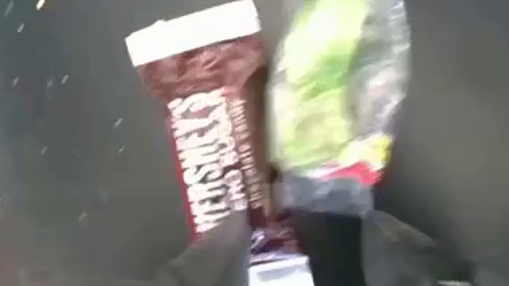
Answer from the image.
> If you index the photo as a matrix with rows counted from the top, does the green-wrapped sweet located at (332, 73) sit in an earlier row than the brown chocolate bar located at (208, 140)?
yes
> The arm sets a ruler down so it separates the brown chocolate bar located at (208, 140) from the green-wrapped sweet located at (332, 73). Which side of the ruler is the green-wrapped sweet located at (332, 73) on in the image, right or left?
right
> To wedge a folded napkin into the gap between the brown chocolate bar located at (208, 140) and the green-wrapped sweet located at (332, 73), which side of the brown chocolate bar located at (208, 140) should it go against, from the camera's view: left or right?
right
